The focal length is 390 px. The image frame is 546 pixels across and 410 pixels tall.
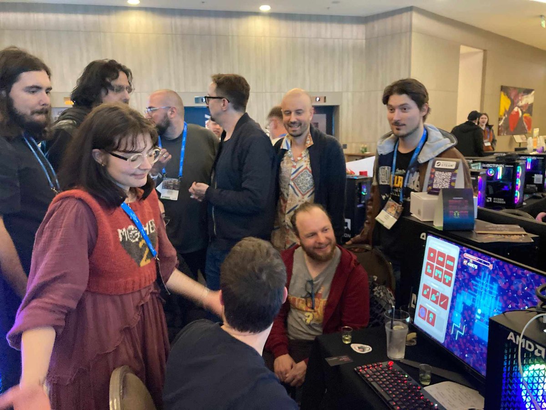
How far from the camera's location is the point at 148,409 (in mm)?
1040

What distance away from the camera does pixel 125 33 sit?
20.8 feet

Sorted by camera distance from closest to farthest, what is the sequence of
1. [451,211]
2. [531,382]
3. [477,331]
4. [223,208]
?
[531,382] < [477,331] < [451,211] < [223,208]

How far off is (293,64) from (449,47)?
3.18 metres

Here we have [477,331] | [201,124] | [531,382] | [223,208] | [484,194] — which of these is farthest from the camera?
[201,124]

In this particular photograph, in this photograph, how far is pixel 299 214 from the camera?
1.89 meters

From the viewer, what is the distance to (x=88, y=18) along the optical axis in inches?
243

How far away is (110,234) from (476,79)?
10377mm

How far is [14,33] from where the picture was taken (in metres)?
5.98

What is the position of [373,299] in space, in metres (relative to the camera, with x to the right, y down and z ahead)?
(0.47, 0.45, 1.85)

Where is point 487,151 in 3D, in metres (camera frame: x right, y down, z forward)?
(3.49, -0.86, 6.38)

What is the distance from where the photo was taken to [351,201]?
3.77m

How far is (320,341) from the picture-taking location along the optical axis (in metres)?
1.44

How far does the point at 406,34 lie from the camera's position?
7.05 metres

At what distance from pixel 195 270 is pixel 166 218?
0.49 m

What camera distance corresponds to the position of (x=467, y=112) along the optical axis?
9906mm

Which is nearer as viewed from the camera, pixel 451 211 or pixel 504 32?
pixel 451 211

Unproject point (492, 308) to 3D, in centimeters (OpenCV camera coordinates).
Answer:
(59, 28, 105)

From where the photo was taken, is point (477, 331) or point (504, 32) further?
point (504, 32)

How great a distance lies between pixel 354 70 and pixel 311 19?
1270mm

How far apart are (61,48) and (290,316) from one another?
6.24 metres

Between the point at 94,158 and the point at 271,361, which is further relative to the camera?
the point at 271,361

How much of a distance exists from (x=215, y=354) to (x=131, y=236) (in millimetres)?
492
